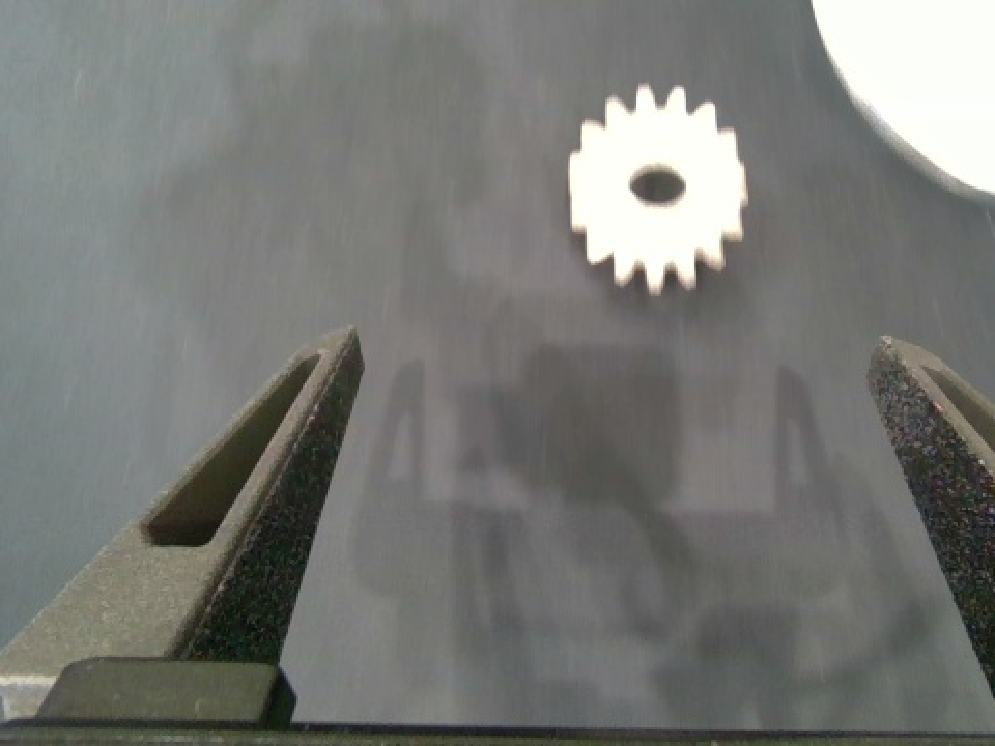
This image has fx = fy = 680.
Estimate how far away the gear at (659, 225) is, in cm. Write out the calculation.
Real size ≈ 4.3 cm
Opposite edges: (659, 108), (659, 291)
Size in pixels = 291 − 108 = 183 px
Depth = focal length × real size ÷ size in pixels = 680 × 4.3 ÷ 183 = 16.0 cm
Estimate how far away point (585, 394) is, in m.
0.19
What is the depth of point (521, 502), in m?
0.18
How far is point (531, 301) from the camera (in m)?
0.18
